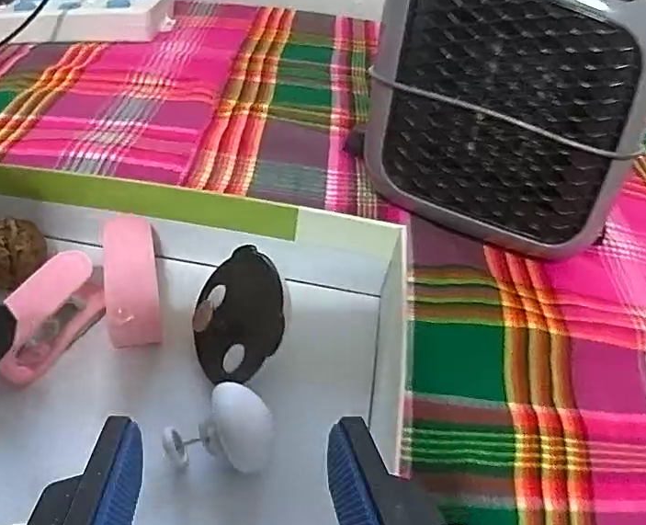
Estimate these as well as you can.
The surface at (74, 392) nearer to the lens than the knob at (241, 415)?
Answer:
no
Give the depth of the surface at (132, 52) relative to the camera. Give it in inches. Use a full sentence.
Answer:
From the lens, the surface at (132, 52) is about 15 inches away.
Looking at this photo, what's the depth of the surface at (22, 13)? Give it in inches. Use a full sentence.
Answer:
Measured from the camera, the surface at (22, 13) is 14 inches away.
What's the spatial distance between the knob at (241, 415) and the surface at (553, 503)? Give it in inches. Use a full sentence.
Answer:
The Euclidean distance from the knob at (241, 415) to the surface at (553, 503) measures 4 inches.
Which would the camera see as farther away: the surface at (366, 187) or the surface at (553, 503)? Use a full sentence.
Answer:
Of the surface at (366, 187) and the surface at (553, 503), the one with the larger depth is the surface at (366, 187).
